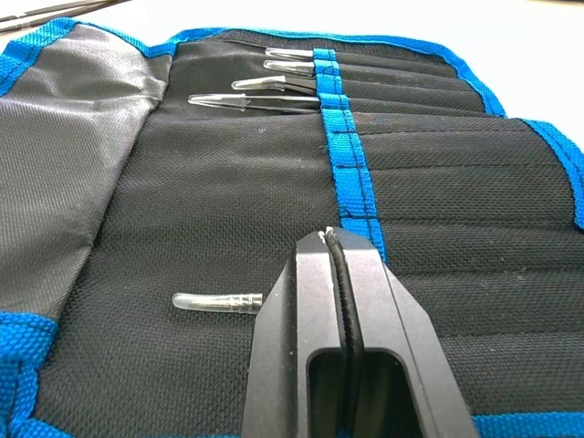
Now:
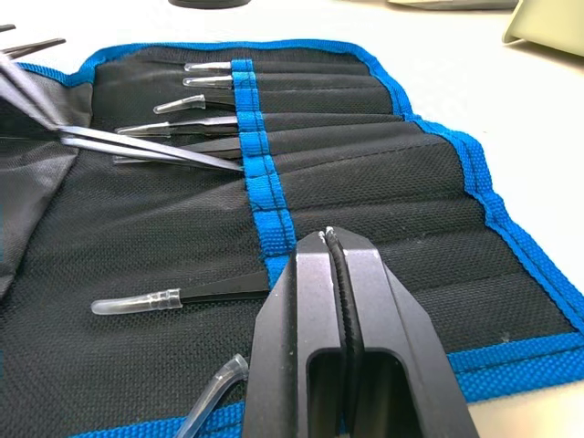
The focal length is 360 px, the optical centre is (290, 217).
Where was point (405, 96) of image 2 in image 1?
[498, 103]
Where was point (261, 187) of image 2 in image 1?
[351, 187]
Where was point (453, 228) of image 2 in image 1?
[559, 266]
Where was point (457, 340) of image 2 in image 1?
[570, 403]
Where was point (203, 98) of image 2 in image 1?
[283, 78]
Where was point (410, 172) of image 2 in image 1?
[513, 194]
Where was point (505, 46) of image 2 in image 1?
out of view
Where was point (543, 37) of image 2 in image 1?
out of view
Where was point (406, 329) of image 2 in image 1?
on the gripper
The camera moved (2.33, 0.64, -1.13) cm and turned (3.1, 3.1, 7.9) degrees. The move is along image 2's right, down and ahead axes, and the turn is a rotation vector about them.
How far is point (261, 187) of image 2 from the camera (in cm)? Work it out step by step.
Match in image 1: (351, 187)
Lens distortion: small
Corrected for the turn = (351, 187) rotated by (-3.1, -3.1, -7.9) degrees = (328, 200)
Disparity in x = 328 - 261 = 67 px
Pixels from centre = 328 - 290 = 38 px
Depth = (focal length * move right - pixels from centre * move ahead) / disparity = (360 * 2.33 - 38 * (-1.13)) / 67 = (838.8 - (-42.94)) / 67 = 881.74 / 67 = 13.2 cm
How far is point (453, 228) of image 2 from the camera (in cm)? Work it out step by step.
Match in image 1: (559, 266)
Lens distortion: small
Corrected for the turn = (559, 266) rotated by (-3.1, -3.1, -7.9) degrees = (537, 249)
Disparity in x = 537 - 453 = 84 px
Pixels from centre = 537 - 290 = 247 px
Depth = (focal length * move right - pixels from centre * move ahead) / disparity = (360 * 2.33 - 247 * (-1.13)) / 84 = (838.8 - (-279.11)) / 84 = 1117.91 / 84 = 13.3 cm
